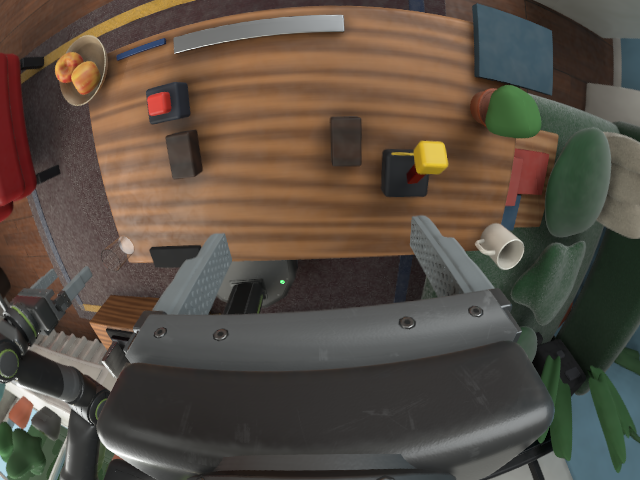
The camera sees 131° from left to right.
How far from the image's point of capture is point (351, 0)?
95.2 cm

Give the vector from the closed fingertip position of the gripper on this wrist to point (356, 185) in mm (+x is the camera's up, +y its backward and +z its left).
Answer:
(121, -450, -83)

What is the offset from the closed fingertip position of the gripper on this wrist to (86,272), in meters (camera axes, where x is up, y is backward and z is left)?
(-0.055, -0.188, 0.391)

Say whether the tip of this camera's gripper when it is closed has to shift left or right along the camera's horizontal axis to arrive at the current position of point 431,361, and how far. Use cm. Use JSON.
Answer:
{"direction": "right", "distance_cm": 2.6}

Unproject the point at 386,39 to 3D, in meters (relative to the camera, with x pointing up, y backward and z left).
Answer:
(0.411, -0.460, -0.136)

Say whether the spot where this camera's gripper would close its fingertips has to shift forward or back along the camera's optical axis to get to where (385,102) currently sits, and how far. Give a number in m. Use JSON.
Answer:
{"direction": "forward", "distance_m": 0.362}

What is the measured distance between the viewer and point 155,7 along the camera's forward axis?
0.89 m

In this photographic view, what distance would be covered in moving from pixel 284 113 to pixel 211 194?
0.828 ft

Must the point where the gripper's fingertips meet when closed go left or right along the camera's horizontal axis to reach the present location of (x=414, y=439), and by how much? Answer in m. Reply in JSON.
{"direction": "right", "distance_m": 0.018}

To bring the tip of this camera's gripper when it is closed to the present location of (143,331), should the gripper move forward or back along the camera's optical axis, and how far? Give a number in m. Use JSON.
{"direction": "back", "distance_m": 0.092}

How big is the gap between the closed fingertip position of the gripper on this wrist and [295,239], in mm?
517

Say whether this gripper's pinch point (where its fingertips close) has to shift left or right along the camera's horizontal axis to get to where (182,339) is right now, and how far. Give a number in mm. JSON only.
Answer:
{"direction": "left", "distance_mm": 38}

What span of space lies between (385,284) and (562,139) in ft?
4.24

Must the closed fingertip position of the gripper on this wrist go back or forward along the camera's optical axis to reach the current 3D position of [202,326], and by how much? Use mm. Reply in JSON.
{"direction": "back", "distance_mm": 90}

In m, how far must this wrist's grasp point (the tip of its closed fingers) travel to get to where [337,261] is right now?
1.46

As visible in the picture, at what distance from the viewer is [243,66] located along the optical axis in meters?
0.48

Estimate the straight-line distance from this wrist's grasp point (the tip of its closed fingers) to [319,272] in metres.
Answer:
1.50

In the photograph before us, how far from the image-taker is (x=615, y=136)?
67.4cm

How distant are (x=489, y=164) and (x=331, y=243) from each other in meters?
0.45

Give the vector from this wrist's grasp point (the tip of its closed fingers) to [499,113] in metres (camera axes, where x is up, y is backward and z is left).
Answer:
(0.239, -0.252, -0.341)
